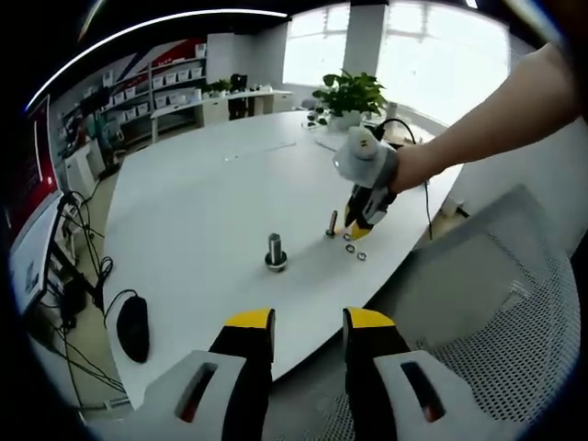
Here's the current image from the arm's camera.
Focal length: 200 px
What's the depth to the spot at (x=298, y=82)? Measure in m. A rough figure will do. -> approximately 3.27 meters
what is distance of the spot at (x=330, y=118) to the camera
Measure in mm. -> approximately 896 millimeters
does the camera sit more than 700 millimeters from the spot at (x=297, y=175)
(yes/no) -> no
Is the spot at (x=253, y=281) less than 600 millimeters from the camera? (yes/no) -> yes
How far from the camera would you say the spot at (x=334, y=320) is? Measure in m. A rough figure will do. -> approximately 0.25 meters
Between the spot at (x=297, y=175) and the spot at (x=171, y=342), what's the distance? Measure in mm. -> approximately 502 millimeters
